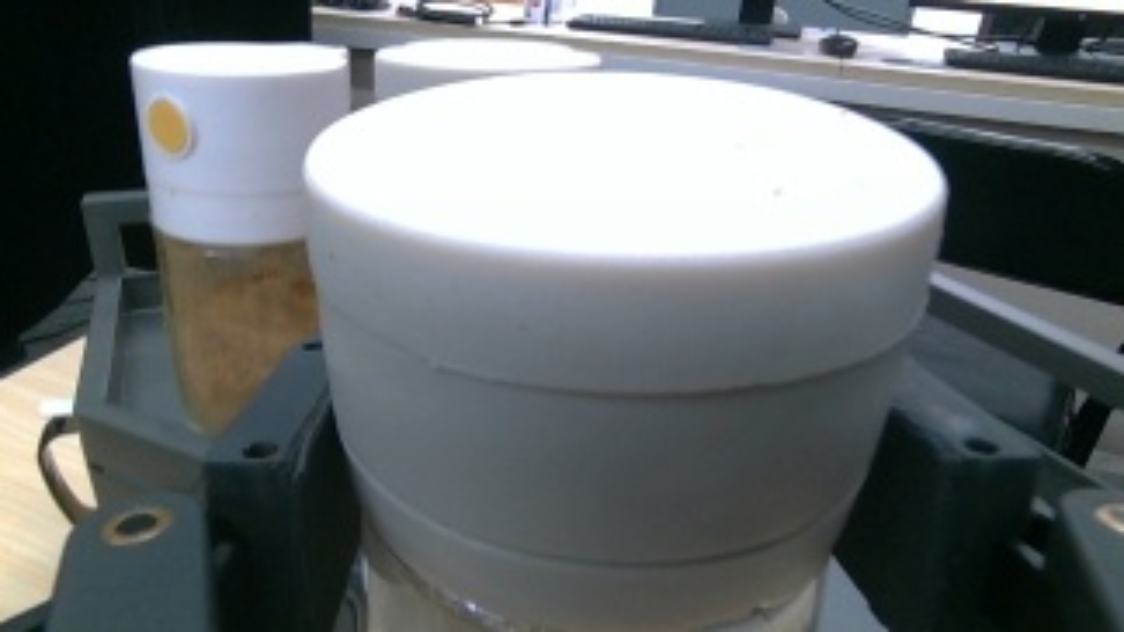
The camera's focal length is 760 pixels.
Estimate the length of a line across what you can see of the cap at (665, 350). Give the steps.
Physical span ≈ 4.9 cm
Opposite edges: (327, 350), (900, 350)
Apparent span = 900 − 327 = 573 px
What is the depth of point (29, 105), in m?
1.43
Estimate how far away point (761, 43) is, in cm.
157.3
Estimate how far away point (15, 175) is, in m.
1.44
